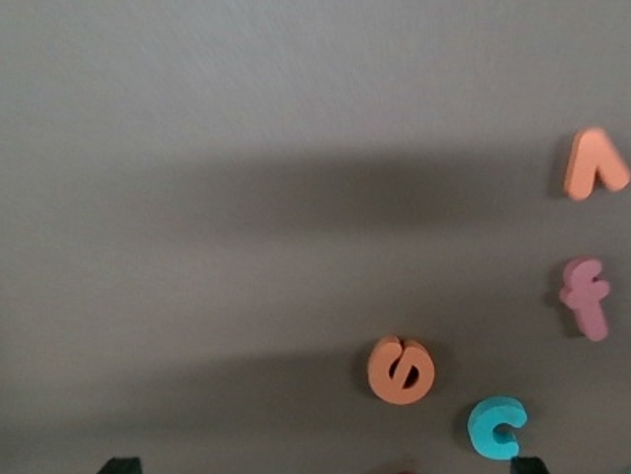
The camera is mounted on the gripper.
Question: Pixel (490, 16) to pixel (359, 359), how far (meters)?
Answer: Roughly 0.137 meters.

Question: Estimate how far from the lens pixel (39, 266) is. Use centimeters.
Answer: About 23.9 centimeters from the camera.

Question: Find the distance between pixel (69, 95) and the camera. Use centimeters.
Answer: The depth is 22.4 centimeters.

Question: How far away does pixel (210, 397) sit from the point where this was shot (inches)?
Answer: I'd estimate 9.8 inches.

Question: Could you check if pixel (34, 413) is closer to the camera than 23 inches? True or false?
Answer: true

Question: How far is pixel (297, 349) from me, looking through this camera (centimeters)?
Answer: That's 24.5 centimeters.

